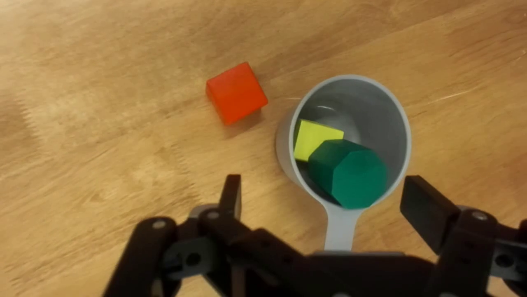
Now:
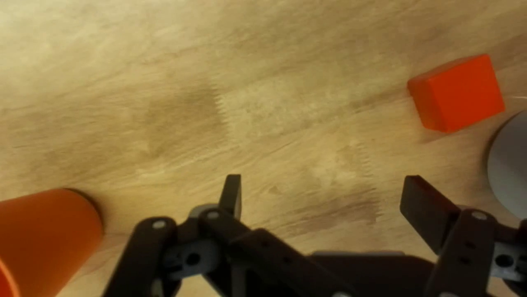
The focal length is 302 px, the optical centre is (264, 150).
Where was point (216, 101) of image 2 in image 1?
[24, 116]
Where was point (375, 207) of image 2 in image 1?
[196, 200]
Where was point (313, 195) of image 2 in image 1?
[137, 197]
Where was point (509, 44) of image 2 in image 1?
[275, 60]
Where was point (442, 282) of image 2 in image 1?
on the gripper
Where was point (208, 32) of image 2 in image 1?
[10, 51]
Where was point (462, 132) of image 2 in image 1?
[256, 128]
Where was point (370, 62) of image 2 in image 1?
[172, 75]
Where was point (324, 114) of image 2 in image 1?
[137, 121]
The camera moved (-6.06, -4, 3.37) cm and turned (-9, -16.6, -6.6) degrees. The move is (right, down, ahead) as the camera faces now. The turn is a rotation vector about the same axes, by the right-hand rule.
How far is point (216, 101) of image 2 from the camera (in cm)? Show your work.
Same point in image 1: (24, 116)
Lens distortion: small
With the camera's turn undone = (24, 116) rotated by (9, 16.6, 6.6) degrees = (144, 56)
Shift in x = 144 - 216 = -72 px
Pixels from centre = 144 - 264 = -120 px
Depth = (focal length · move right - pixels from centre · move ahead) / shift = (302 · (-6.06) - (-120) · 3.37) / (-72) = (-1830.12 - (-404.4)) / (-72) = -1425.72 / (-72) = 19.8 cm
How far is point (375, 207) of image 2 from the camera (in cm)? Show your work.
Same point in image 1: (196, 200)
Lens distortion: small
With the camera's turn undone = (196, 200) rotated by (9, 16.6, 6.6) degrees = (283, 148)
Shift in x = 283 - 375 = -92 px
Pixels from centre = 283 - 264 = 19 px
Depth = (focal length · move right - pixels from centre · move ahead) / shift = (302 · (-6.06) - 19 · 3.37) / (-92) = (-1830.12 - 64.03) / (-92) = -1894.15 / (-92) = 20.6 cm
